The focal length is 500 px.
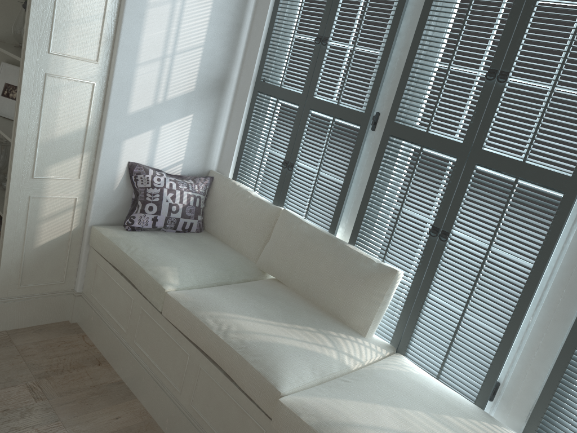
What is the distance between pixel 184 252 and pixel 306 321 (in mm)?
783

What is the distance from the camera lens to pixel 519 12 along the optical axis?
190 cm

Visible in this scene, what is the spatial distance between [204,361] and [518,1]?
6.15ft

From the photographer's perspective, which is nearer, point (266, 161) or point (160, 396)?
point (160, 396)

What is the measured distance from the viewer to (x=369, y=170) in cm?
244

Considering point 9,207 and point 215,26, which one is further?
point 215,26

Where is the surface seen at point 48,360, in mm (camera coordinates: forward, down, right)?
(2526, 728, -1212)

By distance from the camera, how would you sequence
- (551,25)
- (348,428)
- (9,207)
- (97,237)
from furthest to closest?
(97,237) > (9,207) > (551,25) > (348,428)

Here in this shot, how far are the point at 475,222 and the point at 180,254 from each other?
1.43m

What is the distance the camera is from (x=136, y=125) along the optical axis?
2.70 m

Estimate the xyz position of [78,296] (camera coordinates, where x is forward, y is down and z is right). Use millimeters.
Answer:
(2849, 455, -1200)

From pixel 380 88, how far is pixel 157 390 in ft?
5.71

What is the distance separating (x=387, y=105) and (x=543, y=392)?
1.37m

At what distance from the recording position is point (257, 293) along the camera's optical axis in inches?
94.5

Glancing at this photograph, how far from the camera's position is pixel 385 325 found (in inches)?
92.3

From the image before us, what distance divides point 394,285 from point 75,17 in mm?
1920

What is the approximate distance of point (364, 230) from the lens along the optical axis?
7.88 feet

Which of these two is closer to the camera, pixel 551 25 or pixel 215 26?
pixel 551 25

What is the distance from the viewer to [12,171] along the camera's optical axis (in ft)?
7.85

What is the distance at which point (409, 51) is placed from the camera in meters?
2.22

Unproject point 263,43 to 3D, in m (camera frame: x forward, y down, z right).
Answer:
(2.94, -1.02, -0.14)

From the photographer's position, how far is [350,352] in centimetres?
211

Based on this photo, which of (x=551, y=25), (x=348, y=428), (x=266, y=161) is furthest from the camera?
(x=266, y=161)
